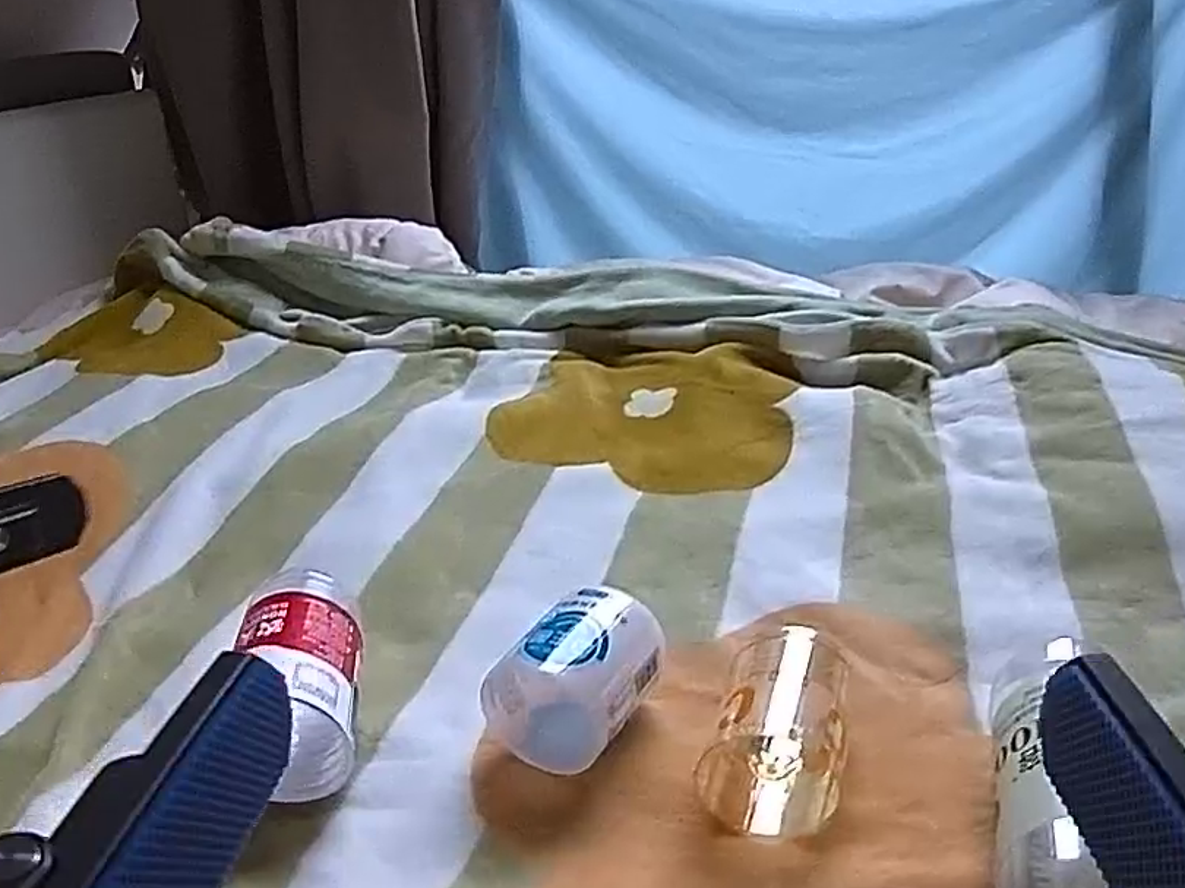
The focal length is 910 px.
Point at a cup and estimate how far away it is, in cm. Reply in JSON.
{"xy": [776, 736], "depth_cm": 35.3}
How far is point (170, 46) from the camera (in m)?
1.133
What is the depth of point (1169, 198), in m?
1.127
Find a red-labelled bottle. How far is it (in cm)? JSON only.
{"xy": [307, 670], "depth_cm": 35.9}
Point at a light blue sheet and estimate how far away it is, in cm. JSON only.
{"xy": [856, 70], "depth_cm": 116.0}
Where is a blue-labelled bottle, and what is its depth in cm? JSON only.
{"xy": [578, 680], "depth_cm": 36.9}
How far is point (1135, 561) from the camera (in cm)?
49.1
